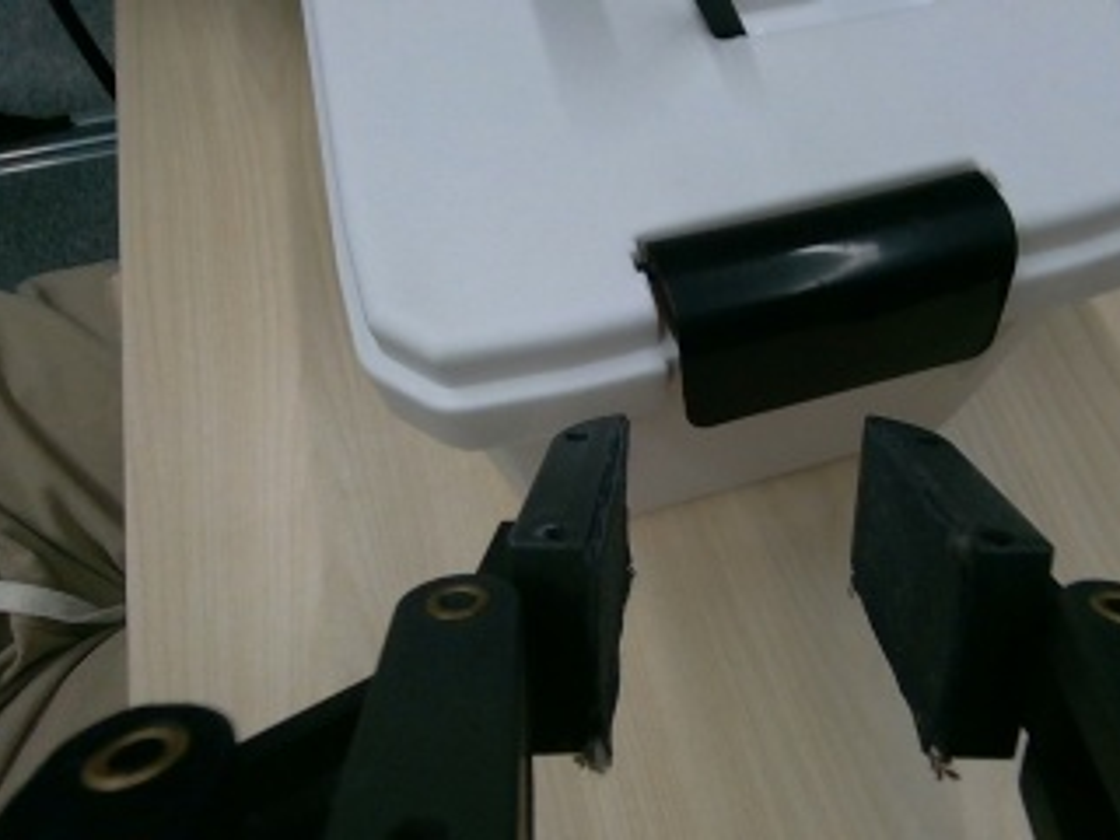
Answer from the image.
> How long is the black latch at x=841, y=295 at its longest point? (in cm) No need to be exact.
Looks like 7 cm.
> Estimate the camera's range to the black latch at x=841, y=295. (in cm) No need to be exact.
About 14 cm from the camera.
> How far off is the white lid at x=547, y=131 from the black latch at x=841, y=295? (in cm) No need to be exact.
Approximately 7 cm.
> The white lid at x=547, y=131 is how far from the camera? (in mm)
It's about 149 mm away.
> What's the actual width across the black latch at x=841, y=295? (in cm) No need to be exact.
I'd say 4 cm.
